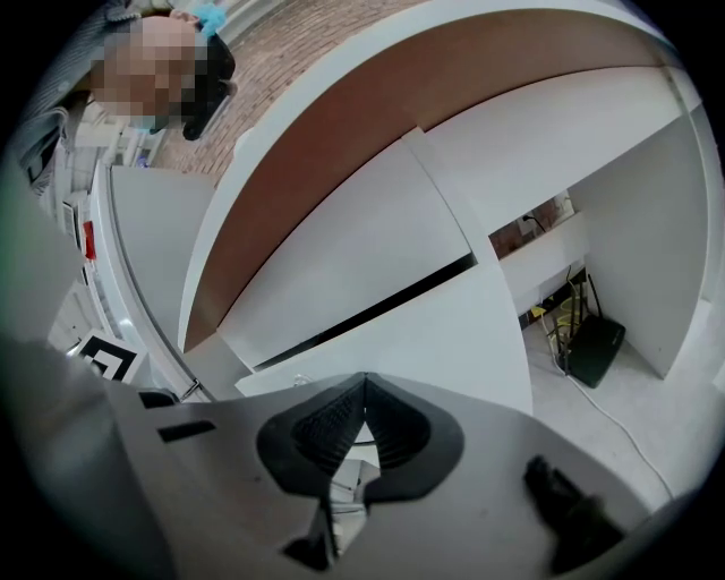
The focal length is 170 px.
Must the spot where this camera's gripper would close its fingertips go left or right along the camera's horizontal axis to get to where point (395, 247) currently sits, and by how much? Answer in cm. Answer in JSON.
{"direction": "right", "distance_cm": 2.6}

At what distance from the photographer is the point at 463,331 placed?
90 millimetres

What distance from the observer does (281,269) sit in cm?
12.9

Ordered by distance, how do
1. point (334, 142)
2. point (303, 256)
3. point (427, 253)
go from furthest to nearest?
point (303, 256) → point (427, 253) → point (334, 142)

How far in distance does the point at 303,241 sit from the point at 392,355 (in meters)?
0.098

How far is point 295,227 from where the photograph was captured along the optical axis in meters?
0.113

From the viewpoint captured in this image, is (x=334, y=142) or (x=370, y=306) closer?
(x=334, y=142)

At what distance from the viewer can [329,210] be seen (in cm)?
10.2

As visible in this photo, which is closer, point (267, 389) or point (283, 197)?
point (283, 197)

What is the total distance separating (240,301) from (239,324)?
40mm

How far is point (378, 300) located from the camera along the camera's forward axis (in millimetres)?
119

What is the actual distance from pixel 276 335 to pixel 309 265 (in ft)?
0.316

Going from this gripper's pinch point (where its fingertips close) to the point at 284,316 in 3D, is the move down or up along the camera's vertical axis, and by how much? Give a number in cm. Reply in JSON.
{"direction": "up", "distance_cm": 2.5}

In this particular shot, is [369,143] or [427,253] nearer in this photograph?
[369,143]

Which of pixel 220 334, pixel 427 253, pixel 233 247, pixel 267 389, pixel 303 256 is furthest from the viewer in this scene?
pixel 220 334

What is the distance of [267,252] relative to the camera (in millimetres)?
119

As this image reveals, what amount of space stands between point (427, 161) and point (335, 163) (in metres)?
0.050

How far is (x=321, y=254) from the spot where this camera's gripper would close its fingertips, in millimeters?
80

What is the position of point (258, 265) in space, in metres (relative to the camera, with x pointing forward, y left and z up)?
(0.131, 0.090, 0.018)

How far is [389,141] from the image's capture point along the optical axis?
76 mm

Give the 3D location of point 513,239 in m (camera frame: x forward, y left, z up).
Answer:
(0.563, -0.611, 0.196)

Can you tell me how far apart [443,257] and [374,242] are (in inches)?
1.70

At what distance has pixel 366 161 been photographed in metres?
0.086

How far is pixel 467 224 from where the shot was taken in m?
0.087

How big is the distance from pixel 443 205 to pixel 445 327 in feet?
0.229

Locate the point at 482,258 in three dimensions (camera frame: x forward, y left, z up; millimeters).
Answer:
(91, -70, 17)

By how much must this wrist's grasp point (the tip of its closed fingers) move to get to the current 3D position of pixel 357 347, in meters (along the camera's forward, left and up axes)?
(0.002, -0.002, 0.014)
